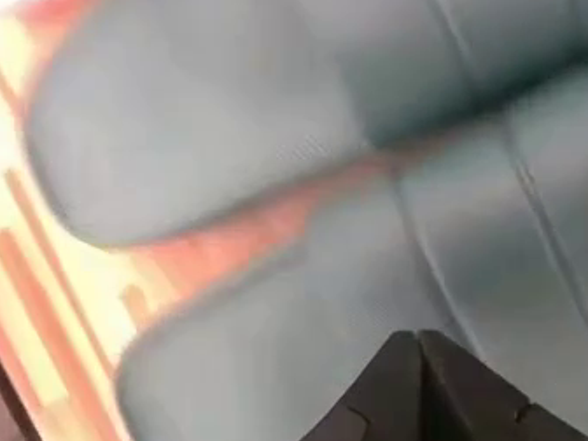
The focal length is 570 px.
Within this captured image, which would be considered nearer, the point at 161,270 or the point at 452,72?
the point at 452,72

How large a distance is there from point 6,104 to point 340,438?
1.162ft

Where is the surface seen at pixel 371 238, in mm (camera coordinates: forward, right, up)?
(180, 25, -6)

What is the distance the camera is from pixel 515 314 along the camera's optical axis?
0.539 feet

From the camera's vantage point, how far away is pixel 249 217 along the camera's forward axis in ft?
0.897

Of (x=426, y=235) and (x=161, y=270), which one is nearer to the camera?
(x=426, y=235)

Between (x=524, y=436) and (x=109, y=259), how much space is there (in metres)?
0.302

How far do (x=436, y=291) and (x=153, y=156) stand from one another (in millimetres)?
121

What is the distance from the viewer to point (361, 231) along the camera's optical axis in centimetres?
18.2

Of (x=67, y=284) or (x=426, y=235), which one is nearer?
(x=426, y=235)

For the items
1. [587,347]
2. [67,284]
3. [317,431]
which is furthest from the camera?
[67,284]

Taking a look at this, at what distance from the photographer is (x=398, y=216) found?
176 millimetres

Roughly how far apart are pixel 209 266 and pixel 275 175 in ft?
0.315

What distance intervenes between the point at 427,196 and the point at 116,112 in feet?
0.416

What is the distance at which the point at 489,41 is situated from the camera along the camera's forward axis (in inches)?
6.67

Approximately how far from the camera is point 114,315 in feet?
1.119

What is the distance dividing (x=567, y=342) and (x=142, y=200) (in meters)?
0.167

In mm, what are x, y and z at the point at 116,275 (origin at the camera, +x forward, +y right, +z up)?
(334, -99, -32)

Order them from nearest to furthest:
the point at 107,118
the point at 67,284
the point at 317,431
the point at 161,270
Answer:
the point at 317,431 < the point at 107,118 < the point at 161,270 < the point at 67,284

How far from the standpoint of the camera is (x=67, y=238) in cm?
35.1

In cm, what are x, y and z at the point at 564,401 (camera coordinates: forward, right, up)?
(16.2, 8.2, -5.5)

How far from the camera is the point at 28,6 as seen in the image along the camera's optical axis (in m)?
0.331

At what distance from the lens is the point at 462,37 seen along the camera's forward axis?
171 mm
